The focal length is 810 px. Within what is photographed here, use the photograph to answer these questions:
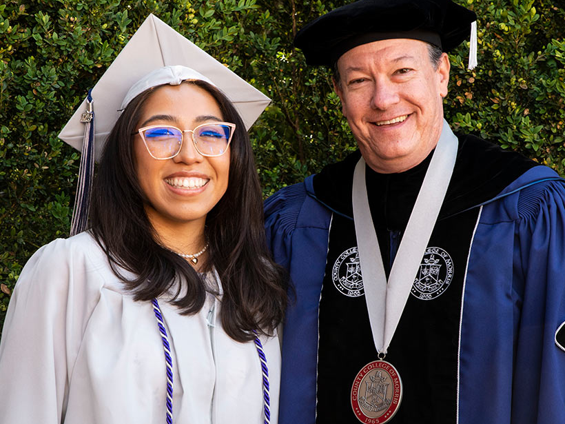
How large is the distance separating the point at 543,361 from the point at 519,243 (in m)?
0.37

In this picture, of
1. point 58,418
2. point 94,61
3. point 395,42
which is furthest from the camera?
point 94,61

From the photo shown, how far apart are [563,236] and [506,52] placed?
1.39m

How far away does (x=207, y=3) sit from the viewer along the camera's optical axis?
138 inches

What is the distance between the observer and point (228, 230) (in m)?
2.70

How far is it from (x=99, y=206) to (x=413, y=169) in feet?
3.38

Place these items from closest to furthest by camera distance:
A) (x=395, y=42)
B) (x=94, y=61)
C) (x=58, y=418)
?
(x=58, y=418) < (x=395, y=42) < (x=94, y=61)

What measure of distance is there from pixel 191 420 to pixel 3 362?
0.55 meters

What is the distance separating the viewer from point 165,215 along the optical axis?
2577 mm

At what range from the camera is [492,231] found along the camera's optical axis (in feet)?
8.07

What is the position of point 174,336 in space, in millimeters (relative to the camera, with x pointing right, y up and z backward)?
(-311, -359, -2315)

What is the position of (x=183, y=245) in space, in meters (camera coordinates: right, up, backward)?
(-0.32, -0.11, -2.62)

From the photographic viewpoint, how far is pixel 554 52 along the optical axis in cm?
336

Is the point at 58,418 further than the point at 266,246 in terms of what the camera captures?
No

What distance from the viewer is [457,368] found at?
2.40 metres

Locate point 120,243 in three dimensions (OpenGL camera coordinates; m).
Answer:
(-0.49, -0.10, -2.43)

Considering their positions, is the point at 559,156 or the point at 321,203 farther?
the point at 559,156

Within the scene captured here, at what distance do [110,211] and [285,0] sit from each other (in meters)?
1.85

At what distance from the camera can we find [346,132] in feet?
12.5

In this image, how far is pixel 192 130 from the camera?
2.49m

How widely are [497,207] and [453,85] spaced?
120 cm

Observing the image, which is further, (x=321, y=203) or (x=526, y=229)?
(x=321, y=203)

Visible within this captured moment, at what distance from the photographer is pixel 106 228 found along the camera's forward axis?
96.7 inches
